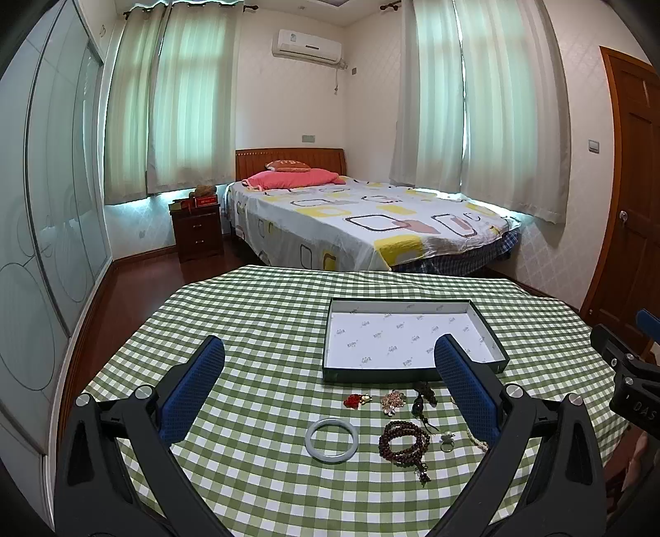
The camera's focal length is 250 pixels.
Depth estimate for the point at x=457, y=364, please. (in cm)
The point at x=457, y=364 appears at a camera distance of 8.7 centimetres.
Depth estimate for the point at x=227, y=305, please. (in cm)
The point at x=227, y=305 appears at a camera distance of 57.4 centimetres.
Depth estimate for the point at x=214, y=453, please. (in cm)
The point at x=214, y=453 appears at a camera distance of 23.7 centimetres.
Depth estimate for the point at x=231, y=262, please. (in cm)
The point at x=231, y=262 appears at a camera distance of 206.9 centimetres.
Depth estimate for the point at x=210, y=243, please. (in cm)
The point at x=210, y=243 appears at a camera distance of 215.2 centimetres.
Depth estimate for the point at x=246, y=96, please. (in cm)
The point at x=246, y=96 appears at a camera distance of 215.2 centimetres.
